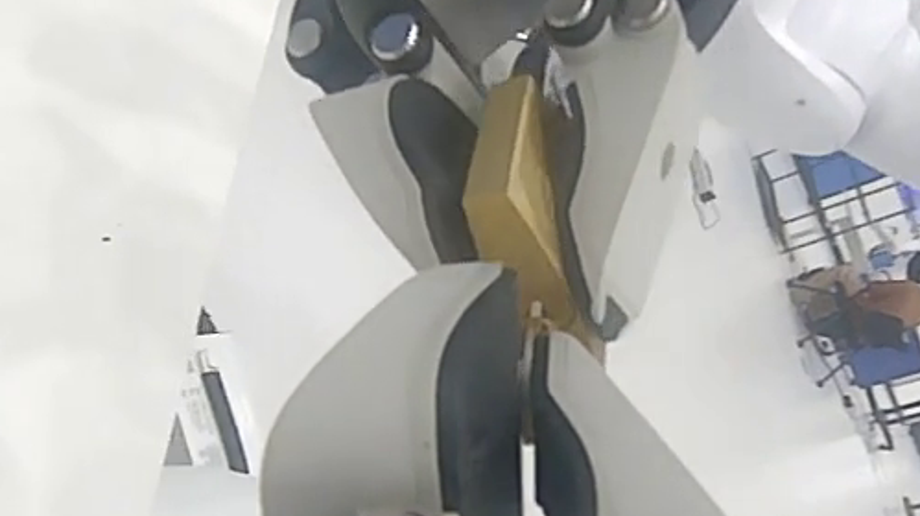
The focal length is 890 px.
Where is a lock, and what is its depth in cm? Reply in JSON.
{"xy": [513, 185], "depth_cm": 12.3}
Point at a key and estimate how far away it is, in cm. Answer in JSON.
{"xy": [539, 321], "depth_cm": 13.3}
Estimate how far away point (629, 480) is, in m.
0.10
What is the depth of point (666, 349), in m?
3.25
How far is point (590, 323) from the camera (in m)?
0.13
